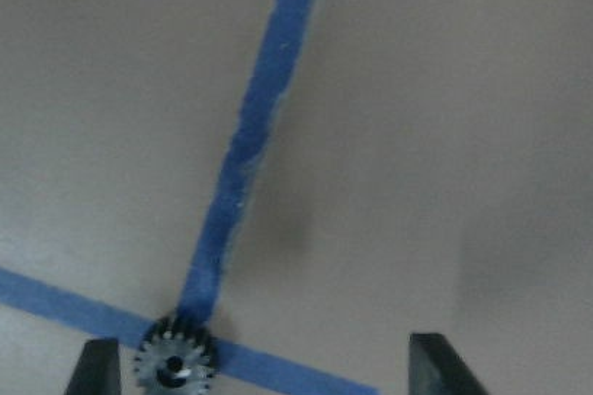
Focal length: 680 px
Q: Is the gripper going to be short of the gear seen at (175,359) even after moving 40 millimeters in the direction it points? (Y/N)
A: N
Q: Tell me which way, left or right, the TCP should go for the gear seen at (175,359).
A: left
